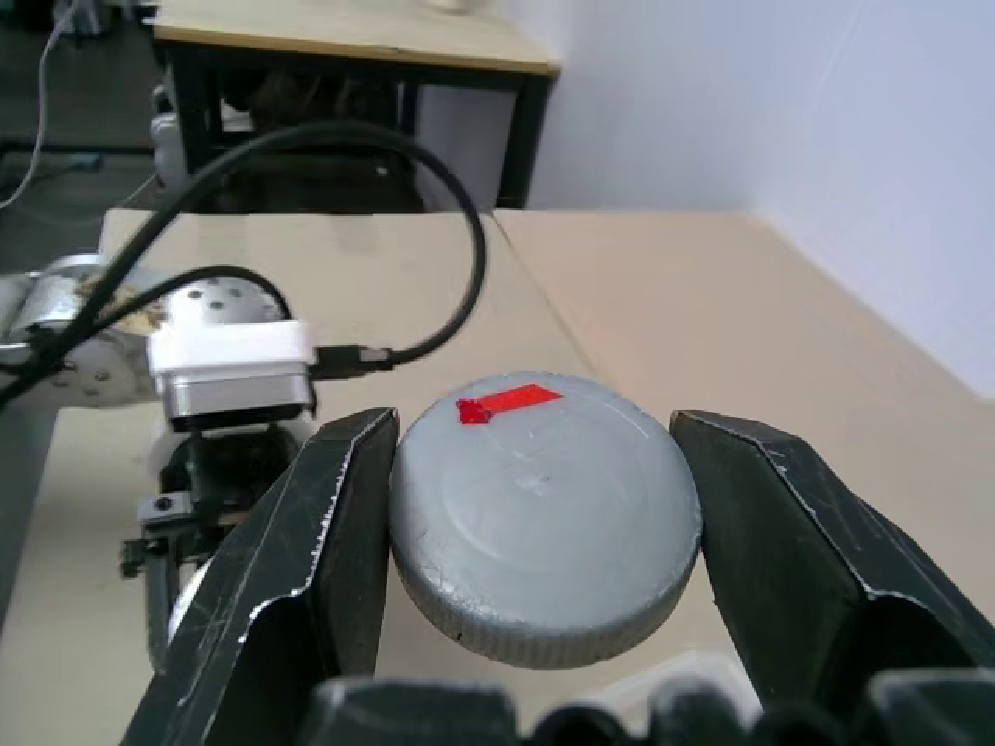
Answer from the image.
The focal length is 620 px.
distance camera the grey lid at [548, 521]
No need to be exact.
It's 8 centimetres away.
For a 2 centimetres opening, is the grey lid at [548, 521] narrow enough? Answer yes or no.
No.
